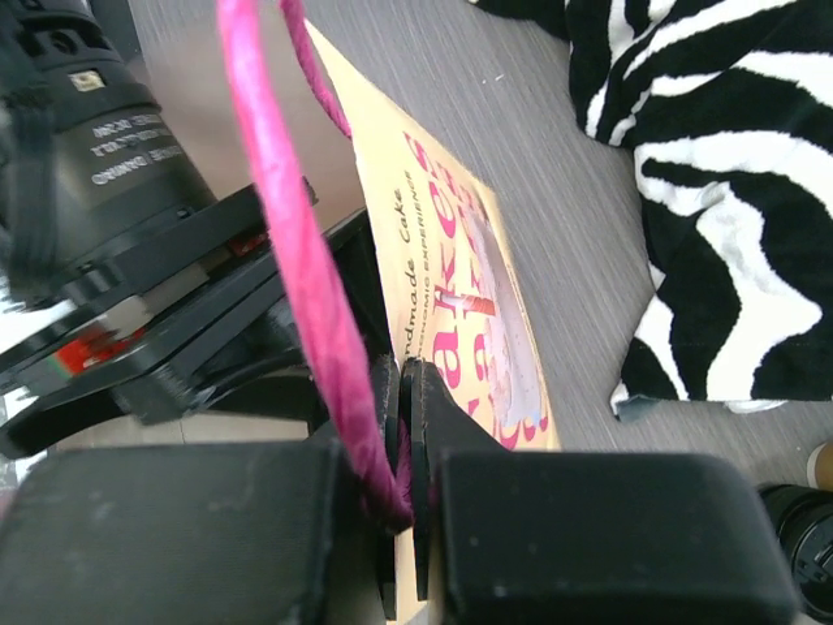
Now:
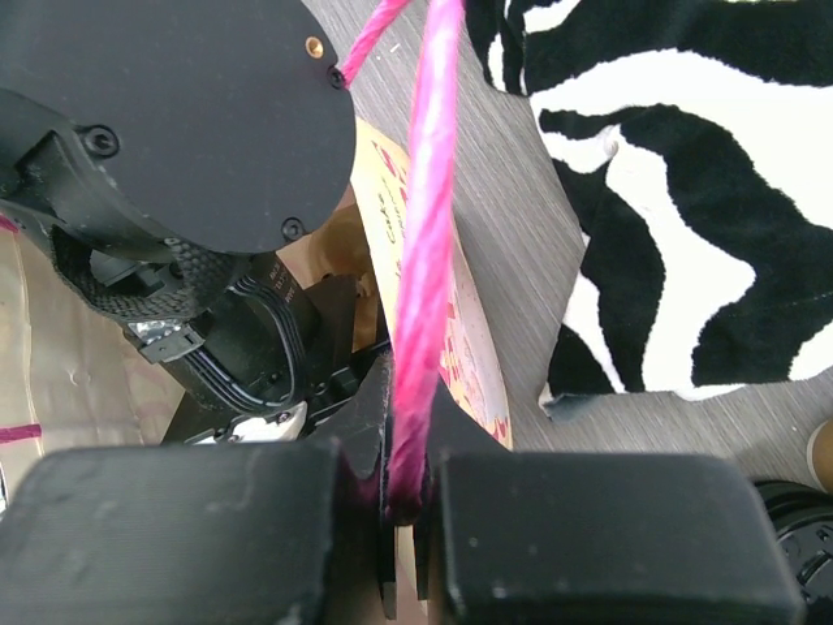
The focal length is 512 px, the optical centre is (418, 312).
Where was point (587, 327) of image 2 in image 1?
[658, 342]
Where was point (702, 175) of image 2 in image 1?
[794, 232]
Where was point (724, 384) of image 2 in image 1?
[775, 400]
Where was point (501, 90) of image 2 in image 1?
[590, 136]
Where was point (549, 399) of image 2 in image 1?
[625, 398]
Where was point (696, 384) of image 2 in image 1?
[754, 397]
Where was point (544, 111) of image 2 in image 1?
[650, 159]
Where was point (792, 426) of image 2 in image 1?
[797, 446]
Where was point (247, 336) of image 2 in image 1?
moved
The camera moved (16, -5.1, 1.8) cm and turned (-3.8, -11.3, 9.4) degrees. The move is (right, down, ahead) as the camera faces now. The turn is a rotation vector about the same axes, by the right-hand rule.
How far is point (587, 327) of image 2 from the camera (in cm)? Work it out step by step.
In image 1: (658, 342)
Lens distortion: small
Without the rotation = (658, 342) rotated by (3.8, 11.3, -9.4) degrees = (795, 256)
Disparity in x = 795 − 587 = 208 px
Pixels from centre = 795 − 418 = 377 px
Depth = (focal length × move right − pixels from centre × move ahead) ÷ disparity = (512 × 16 − 377 × 1.8) ÷ 208 = (8192 − 678.6) ÷ 208 = 7513.4 ÷ 208 = 36.1 cm
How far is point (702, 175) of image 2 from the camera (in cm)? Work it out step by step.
In image 1: (794, 232)
Lens distortion: small
Without the rotation = (794, 232) rotated by (3.8, 11.3, -9.4) degrees = (961, 95)
Disparity in x = 961 − 702 = 259 px
Pixels from centre = 961 − 418 = 543 px
Depth = (focal length × move right − pixels from centre × move ahead) ÷ disparity = (512 × 16 − 543 × 1.8) ÷ 259 = (8192 − 977.4) ÷ 259 = 7214.6 ÷ 259 = 27.9 cm
